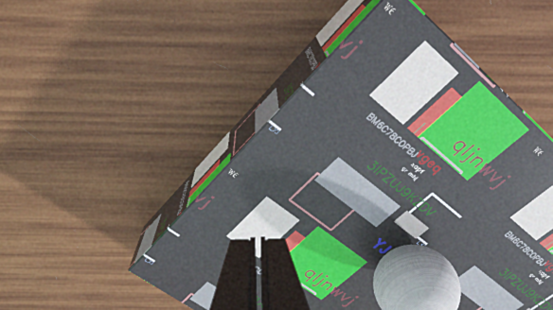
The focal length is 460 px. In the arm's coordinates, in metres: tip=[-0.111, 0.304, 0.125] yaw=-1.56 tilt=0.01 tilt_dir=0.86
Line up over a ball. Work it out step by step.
Ball: pixel (416, 280)
Where the gripper would land: (256, 72)
Error right in the image: about 0.070 m
Error up in the image: about -0.075 m
Image right, in the arm's axes = (cos(yaw), sin(yaw)) = (cos(-1.56), sin(-1.56)) = (0.011, -1.000)
Image up, in the arm's axes = (-sin(yaw), cos(yaw)) = (1.000, 0.011)
Move = error right * image right + error up * image up = 0.070 * (0.011, -1.000) + (-0.075) * (1.000, 0.011) = (-0.074, -0.071) m
Target = tip + move = (-0.111, 0.304) + (-0.074, -0.071) = (-0.185, 0.233) m
Distance to move = sqrt((-0.074)^2 + (-0.071)^2) = 0.103 m
Lined up already (within 0.02 m)? 0.103 >= 0.02, so no
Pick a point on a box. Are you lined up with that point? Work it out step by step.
Box: pixel (369, 172)
Where the gripper would land: (256, 72)
Error right in the image: about 0.053 m
Error up in the image: about -0.038 m
Image right, in the arm's axes = (cos(yaw), sin(yaw)) = (cos(-1.56), sin(-1.56)) = (0.011, -1.000)
Image up, in the arm's axes = (-sin(yaw), cos(yaw)) = (1.000, 0.011)
Move = error right * image right + error up * image up = 0.053 * (0.011, -1.000) + (-0.038) * (1.000, 0.011) = (-0.037, -0.053) m
Target = tip + move = (-0.111, 0.304) + (-0.037, -0.053) = (-0.148, 0.251) m
Distance to move = sqrt((-0.037)^2 + (-0.053)^2) = 0.065 m
Lined up (within 0.02 m)? 0.065 >= 0.02, so no
